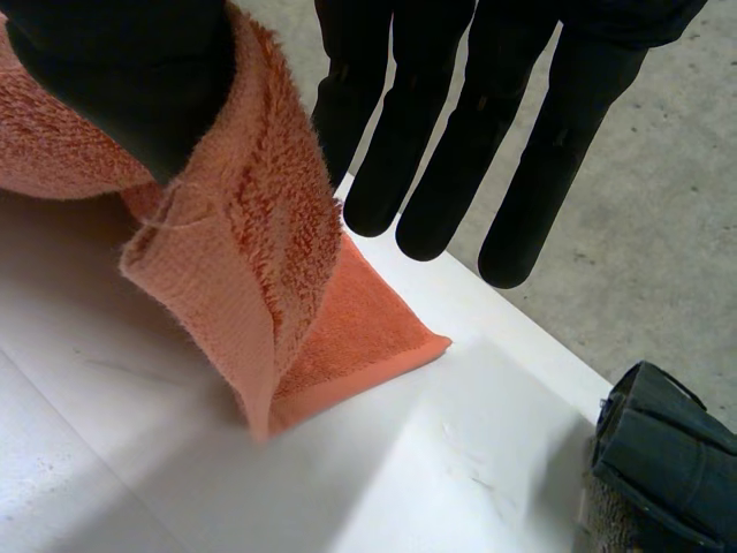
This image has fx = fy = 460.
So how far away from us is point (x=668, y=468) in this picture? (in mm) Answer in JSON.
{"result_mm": 212}
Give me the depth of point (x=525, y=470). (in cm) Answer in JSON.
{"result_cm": 30.9}
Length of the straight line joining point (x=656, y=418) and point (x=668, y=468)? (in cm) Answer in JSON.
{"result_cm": 3.3}
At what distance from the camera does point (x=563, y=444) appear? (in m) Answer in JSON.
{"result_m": 0.364}
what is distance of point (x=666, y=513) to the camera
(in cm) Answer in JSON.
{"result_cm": 20.8}
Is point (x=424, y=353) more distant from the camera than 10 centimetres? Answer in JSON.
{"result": true}
